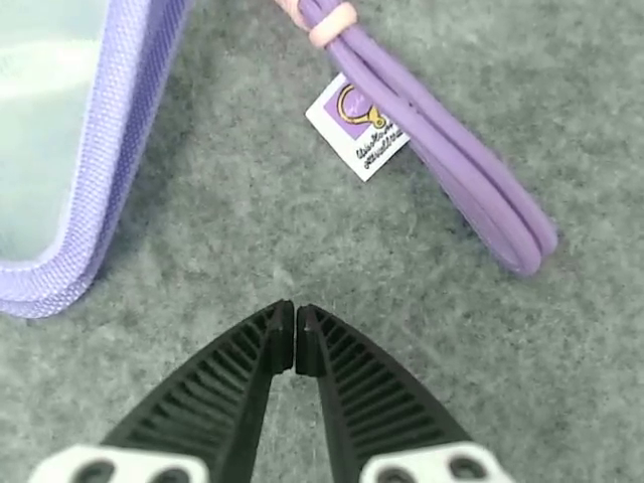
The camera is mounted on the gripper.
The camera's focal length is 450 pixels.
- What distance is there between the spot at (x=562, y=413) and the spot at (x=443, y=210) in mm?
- 67mm
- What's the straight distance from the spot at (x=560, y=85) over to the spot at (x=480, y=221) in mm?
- 53mm
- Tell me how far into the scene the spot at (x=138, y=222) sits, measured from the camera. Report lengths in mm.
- 136mm
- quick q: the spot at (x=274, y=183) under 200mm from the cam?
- Yes
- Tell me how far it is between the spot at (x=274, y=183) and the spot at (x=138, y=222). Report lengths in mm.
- 42mm
